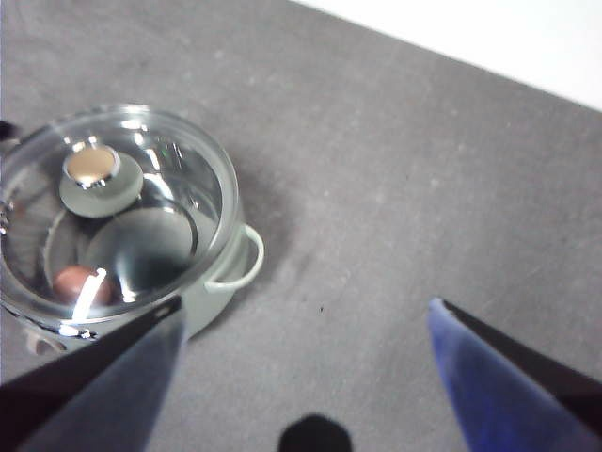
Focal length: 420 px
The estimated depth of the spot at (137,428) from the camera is 9.9 centimeters.
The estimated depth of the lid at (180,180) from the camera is 50.3 centimeters.
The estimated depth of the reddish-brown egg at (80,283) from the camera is 41.8 centimeters.
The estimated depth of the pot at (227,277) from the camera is 40.5 centimeters.
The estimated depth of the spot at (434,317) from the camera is 12.9 centimeters.
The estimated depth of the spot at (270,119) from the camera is 64.2 centimeters.
